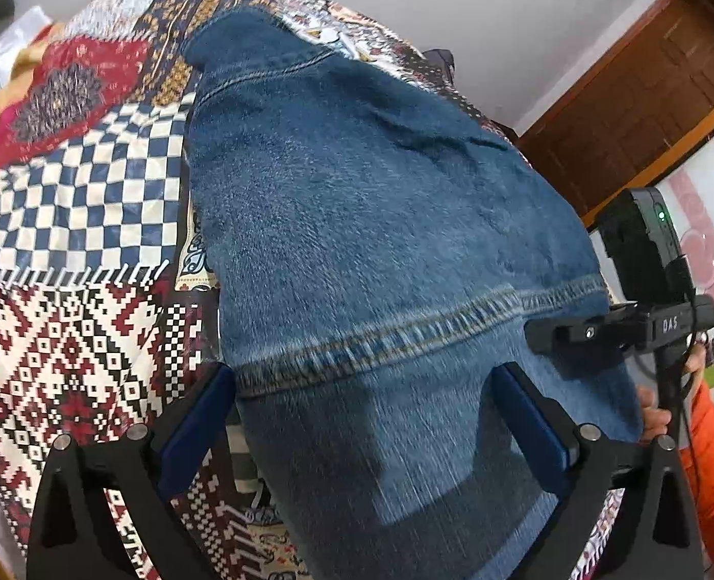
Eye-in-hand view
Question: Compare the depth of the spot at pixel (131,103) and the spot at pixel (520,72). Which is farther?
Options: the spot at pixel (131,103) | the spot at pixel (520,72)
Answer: the spot at pixel (520,72)

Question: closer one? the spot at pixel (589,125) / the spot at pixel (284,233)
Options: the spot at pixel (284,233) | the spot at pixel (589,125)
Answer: the spot at pixel (284,233)

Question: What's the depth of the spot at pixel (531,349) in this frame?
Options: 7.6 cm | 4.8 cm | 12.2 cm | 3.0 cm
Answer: 12.2 cm

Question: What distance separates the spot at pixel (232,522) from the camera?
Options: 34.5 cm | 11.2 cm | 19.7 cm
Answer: 11.2 cm

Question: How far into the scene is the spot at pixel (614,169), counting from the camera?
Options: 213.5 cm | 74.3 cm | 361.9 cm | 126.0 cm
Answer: 126.0 cm

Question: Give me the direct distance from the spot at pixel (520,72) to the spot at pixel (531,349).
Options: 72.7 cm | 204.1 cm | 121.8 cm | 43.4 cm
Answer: 204.1 cm

